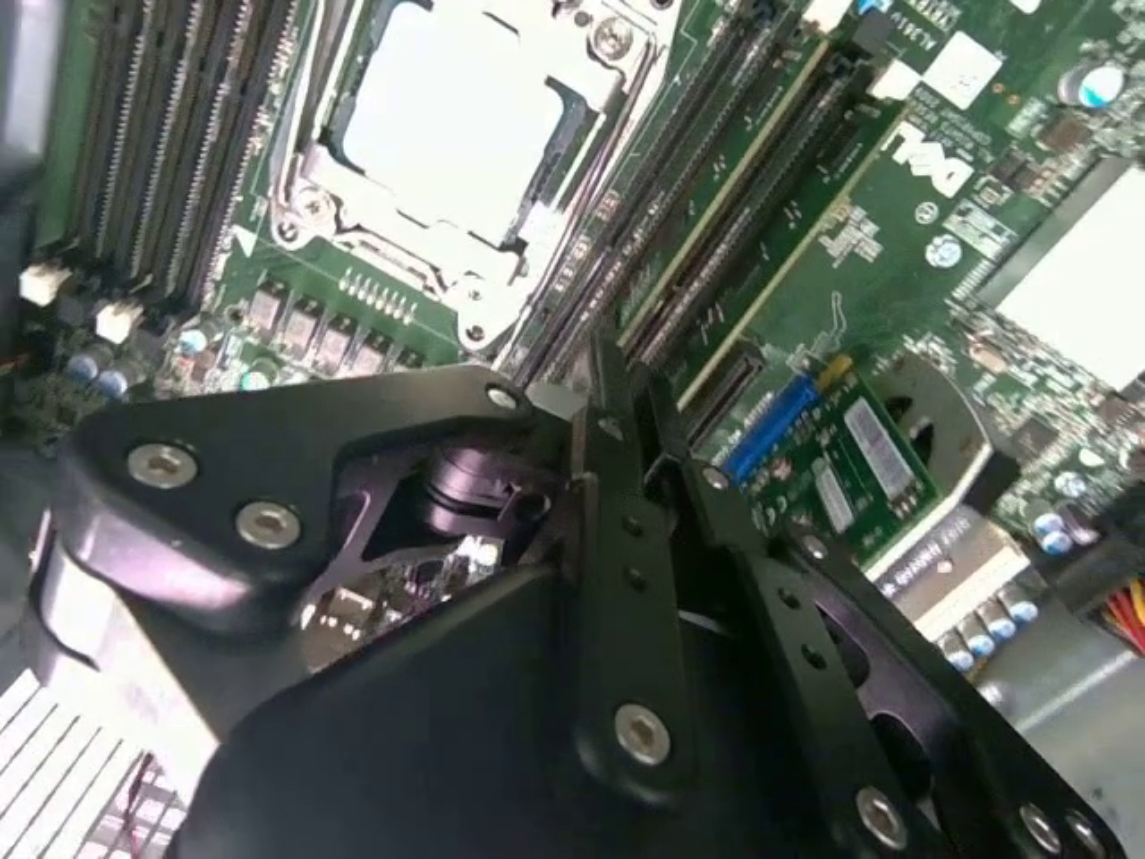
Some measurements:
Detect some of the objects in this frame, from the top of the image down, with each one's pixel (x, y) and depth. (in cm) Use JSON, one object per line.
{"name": "black RAM slot", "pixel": [170, 42], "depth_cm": 16.4}
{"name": "black RAM slot", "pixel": [115, 47], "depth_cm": 16.6}
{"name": "cylindrical capacitor", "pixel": [1090, 85], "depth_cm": 15.0}
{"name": "black RAM slot", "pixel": [190, 136], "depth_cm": 17.5}
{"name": "black RAM slot", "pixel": [800, 145], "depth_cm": 16.5}
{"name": "black RAM slot", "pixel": [228, 178], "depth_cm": 18.1}
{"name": "green motherboard", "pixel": [754, 195], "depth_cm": 17.2}
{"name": "cylindrical capacitor", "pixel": [203, 335], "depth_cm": 19.9}
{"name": "black RAM slot", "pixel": [743, 362], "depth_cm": 19.0}
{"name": "cylindrical capacitor", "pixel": [86, 365], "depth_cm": 20.5}
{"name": "cylindrical capacitor", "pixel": [262, 373], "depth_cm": 20.5}
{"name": "cylindrical capacitor", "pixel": [117, 382], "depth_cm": 20.7}
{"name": "small green circuit board", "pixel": [845, 469], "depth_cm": 16.3}
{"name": "cylindrical capacitor", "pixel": [1013, 598], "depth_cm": 22.9}
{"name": "cylindrical capacitor", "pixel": [993, 616], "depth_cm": 23.3}
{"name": "cylindrical capacitor", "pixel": [979, 641], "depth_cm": 23.6}
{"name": "cylindrical capacitor", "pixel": [954, 648], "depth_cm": 24.1}

